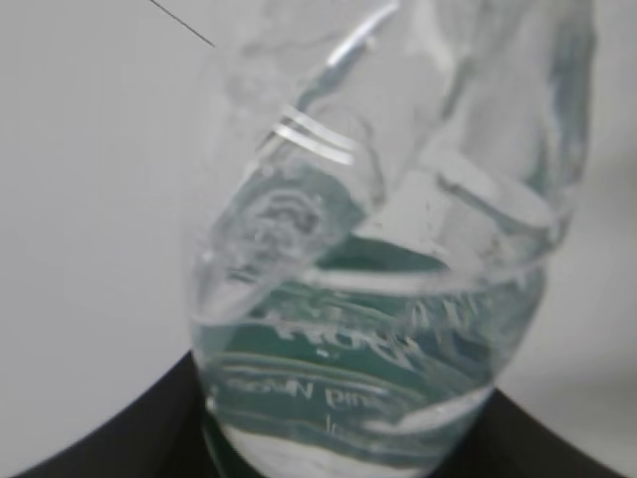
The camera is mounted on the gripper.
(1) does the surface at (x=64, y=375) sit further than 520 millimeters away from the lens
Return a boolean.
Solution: false
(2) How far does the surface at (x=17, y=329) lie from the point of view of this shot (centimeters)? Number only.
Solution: 33.1
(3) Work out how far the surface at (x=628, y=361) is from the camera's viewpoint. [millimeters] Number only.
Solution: 171
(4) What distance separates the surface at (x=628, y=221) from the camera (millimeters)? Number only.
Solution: 198
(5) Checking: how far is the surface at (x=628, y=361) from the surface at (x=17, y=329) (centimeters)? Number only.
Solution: 34.8
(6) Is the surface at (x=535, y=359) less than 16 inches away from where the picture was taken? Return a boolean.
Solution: true
